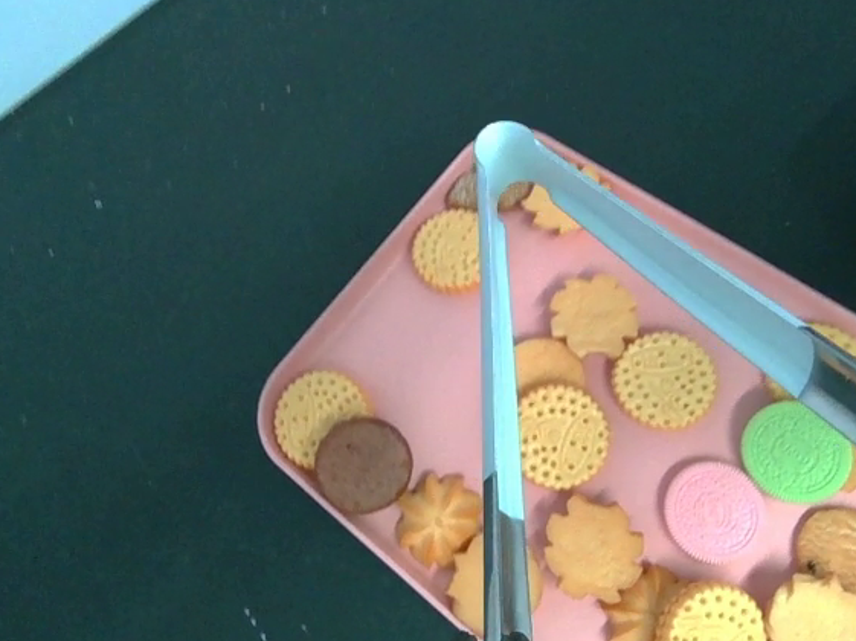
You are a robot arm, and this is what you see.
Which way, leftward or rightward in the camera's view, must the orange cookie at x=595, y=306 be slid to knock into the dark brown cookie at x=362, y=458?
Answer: Leftward
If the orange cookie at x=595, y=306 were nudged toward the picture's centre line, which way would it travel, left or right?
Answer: Left
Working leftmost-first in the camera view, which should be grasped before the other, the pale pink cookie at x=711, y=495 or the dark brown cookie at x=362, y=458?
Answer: The dark brown cookie
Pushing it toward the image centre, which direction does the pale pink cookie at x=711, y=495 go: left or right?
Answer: Left
